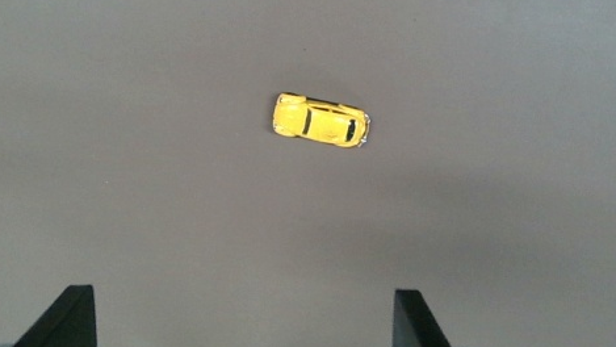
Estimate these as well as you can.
estimated depth of the yellow beetle car (meters)	0.561
gripper-frame vertical shift to the yellow beetle car (meters)	up by 0.006
left/right shift for the yellow beetle car (meters)	right by 0.057
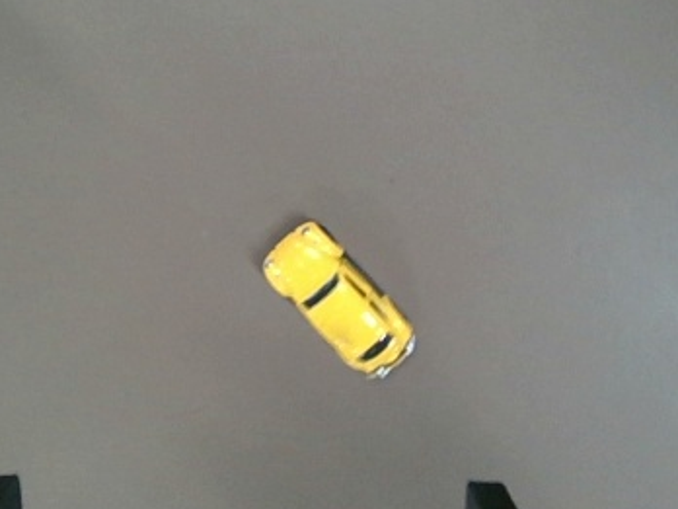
estimated depth of the car (meters)	0.460
left/right shift for the car (meters)	right by 0.036
